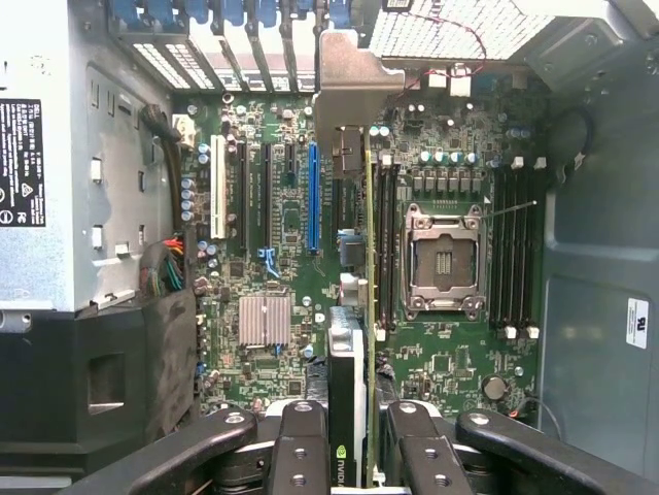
Question: From where this photo was taken, how far away is the point at 336,185 in centimetres? A rough figure will do.
Answer: 35

Question: Taking depth into account, what's the distance between the CPU socket at 446,259 and the blue-tabbed card openings at 258,15 in centimetres? A rough figure will do.
Answer: 24

Question: Using depth, how far is the point at 615,444 from the gpu at 348,377 in centimetres? A rough figure will do.
Answer: 26

